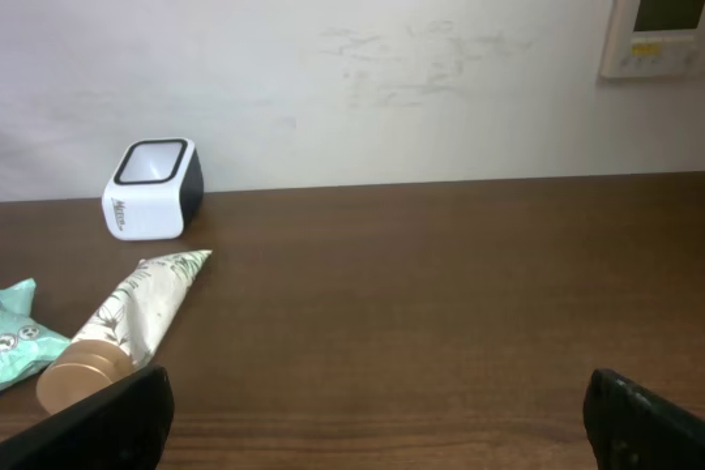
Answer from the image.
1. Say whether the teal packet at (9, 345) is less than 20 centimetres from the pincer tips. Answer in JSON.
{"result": false}
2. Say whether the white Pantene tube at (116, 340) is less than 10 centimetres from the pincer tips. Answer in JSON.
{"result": false}
